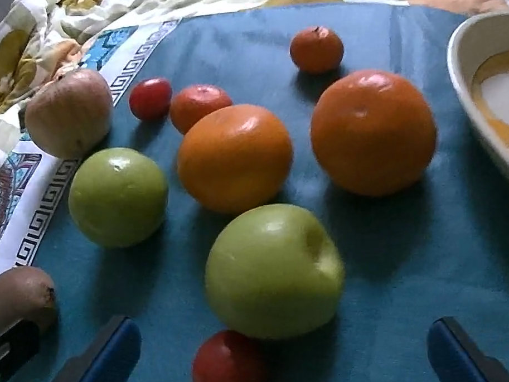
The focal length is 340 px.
With a gradient filter shading the lower part of the frame, which of the green apple near (275,274) or the red tomato near (229,364) receives heavier shading?
the red tomato
If this photo were printed and then turned round through a full circle, which side would the bowl near (489,34) be on, right or left?
right
